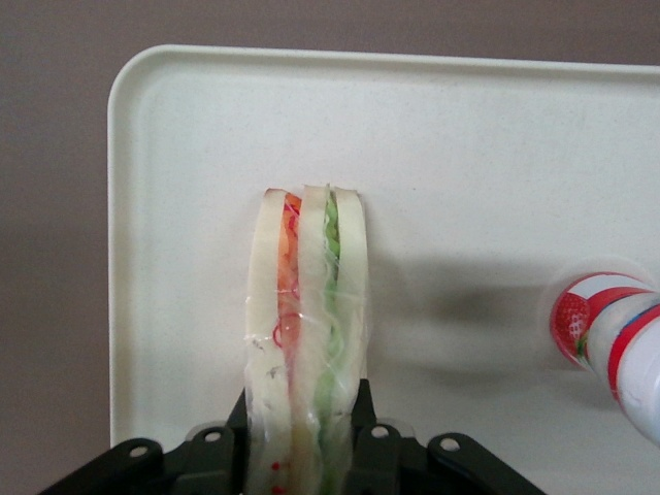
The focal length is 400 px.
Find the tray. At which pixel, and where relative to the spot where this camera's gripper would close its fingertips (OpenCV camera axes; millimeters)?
[464, 155], offset (74, -98, 24)

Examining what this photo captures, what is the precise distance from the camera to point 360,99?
188 millimetres

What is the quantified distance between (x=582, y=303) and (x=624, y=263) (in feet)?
0.114

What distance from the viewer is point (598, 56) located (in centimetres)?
17.6

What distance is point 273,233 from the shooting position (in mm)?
160

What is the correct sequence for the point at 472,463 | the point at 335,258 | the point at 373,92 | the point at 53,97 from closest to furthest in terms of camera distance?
the point at 472,463, the point at 335,258, the point at 373,92, the point at 53,97

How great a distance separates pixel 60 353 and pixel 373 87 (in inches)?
9.03

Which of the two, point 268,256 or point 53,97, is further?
point 53,97

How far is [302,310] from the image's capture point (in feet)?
0.463

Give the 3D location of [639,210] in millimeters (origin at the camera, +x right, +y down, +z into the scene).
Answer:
(142, -19, 183)

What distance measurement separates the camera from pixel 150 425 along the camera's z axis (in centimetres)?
23.0

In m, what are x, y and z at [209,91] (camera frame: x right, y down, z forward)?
(-0.060, -0.079, 0.194)

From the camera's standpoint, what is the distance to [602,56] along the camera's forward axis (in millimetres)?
176

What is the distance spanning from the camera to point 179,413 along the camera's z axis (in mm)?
227

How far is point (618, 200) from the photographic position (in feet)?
0.602

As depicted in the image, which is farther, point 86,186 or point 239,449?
point 86,186

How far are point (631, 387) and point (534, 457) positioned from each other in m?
0.101

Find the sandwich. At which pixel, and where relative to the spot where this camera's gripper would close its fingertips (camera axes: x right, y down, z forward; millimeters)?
(307, 309), offset (3, -32, -22)

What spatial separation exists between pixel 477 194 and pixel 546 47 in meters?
0.070
